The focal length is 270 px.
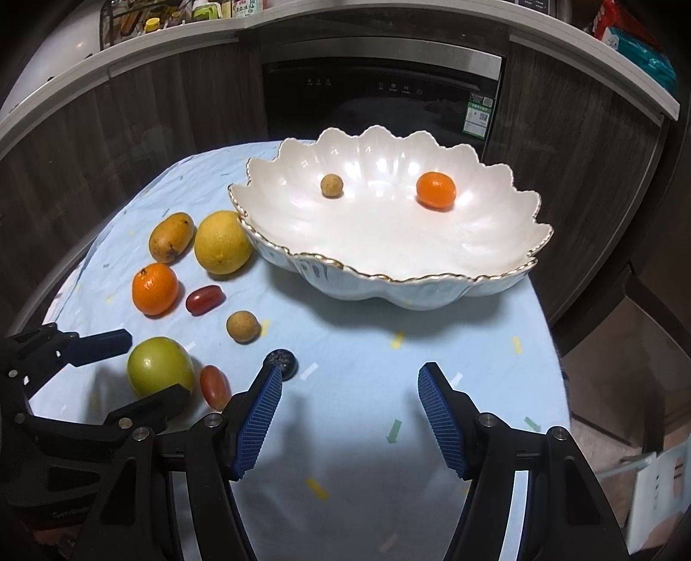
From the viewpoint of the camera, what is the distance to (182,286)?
0.697 ft

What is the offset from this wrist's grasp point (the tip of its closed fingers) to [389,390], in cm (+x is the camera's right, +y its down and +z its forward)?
(2.4, 2.2, 2.9)

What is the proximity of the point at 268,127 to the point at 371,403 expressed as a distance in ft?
2.57

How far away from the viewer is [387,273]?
21.1cm

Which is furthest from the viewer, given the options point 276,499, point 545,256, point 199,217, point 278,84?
point 278,84

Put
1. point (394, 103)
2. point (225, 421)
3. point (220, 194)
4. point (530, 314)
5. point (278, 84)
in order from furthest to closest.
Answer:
1. point (278, 84)
2. point (394, 103)
3. point (220, 194)
4. point (530, 314)
5. point (225, 421)

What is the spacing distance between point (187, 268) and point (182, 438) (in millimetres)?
206

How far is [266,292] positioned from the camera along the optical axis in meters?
0.21

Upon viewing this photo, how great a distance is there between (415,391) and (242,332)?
121 millimetres

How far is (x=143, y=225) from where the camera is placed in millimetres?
273

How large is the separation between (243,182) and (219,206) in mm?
64

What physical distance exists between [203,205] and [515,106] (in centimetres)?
52.3

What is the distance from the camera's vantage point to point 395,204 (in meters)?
0.28

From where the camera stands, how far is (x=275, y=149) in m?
0.41

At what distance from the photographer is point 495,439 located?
62 mm

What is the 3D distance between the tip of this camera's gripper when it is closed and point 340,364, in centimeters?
4.2

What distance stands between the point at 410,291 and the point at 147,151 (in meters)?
0.67

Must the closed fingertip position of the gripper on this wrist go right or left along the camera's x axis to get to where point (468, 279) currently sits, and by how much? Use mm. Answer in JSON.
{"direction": "right", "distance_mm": 59}

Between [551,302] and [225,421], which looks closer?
[225,421]

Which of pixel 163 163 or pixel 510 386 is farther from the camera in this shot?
pixel 163 163

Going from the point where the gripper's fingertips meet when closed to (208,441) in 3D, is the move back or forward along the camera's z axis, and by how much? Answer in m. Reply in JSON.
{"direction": "back", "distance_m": 0.066}

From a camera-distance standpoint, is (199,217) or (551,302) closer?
(199,217)

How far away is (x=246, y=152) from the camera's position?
0.41m

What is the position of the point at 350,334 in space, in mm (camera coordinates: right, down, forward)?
(1, 26, 185)

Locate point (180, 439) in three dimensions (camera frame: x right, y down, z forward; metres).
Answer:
(-0.056, 0.047, 0.066)

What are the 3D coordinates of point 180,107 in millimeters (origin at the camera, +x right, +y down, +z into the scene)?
(-405, -456, 418)

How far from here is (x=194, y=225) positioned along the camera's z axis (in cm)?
25.2
